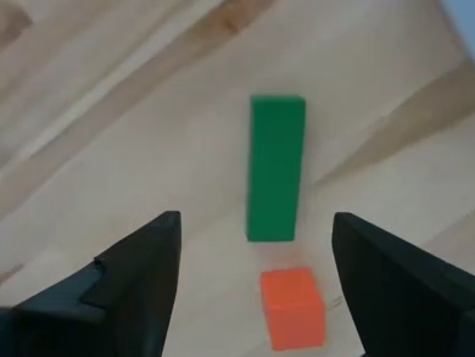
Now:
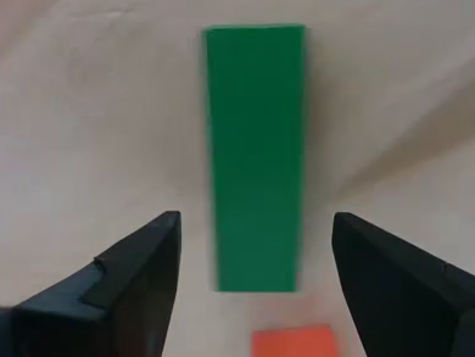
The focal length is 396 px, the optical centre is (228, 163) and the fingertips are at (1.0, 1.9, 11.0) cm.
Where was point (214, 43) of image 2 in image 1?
[257, 108]
